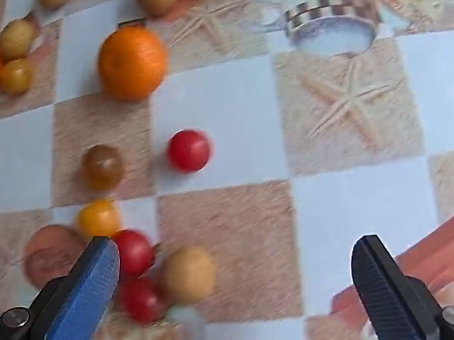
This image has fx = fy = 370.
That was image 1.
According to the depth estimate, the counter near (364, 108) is 167 millimetres from the camera.
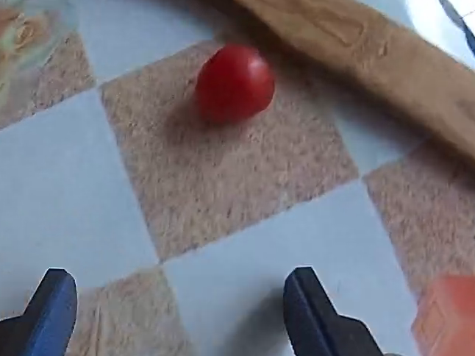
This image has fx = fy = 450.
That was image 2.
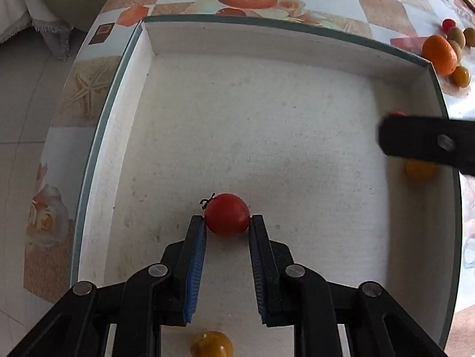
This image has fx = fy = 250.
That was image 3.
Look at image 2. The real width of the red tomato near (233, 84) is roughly 25 millimetres.
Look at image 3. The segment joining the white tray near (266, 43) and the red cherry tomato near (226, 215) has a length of 112 millimetres.
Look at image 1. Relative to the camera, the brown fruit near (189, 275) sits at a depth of 144 millimetres.
